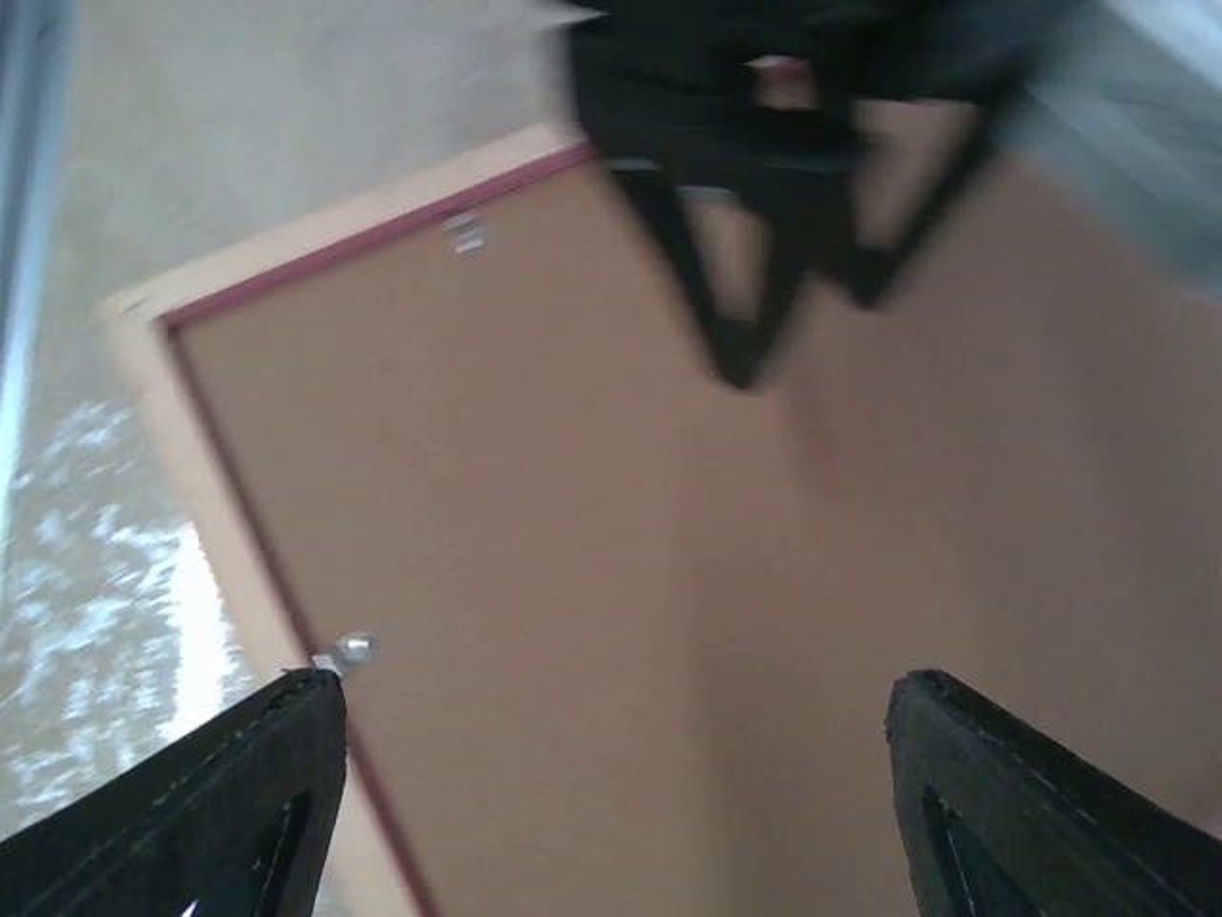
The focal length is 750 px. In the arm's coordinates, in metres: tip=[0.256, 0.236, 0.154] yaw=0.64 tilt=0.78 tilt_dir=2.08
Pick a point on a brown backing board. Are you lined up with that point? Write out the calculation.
Brown backing board: pixel (646, 587)
Going straight down, the gripper lands at: (562, 705)
Gap right in the image ≈ 0.026 m
Gap up in the image ≈ 0.037 m
Image right, in the arm's axes = (cos(yaw), sin(yaw)) = (cos(0.64), sin(0.64)) = (0.802, 0.597)
Image up, in the arm's axes = (-sin(yaw), cos(yaw)) = (-0.597, 0.802)
Move = gap right · image right + gap up · image up = 0.026 · (0.802, 0.597) + 0.037 · (-0.597, 0.802) = (-0.001, 0.045) m
Target = tip + move = (0.256, 0.236) + (-0.001, 0.045) = (0.255, 0.281) m
Length of the move = √((-0.001)² + 0.045²) = 0.045 m
Lined up (within 0.02 m)? 0.045 ≥ 0.02, so no
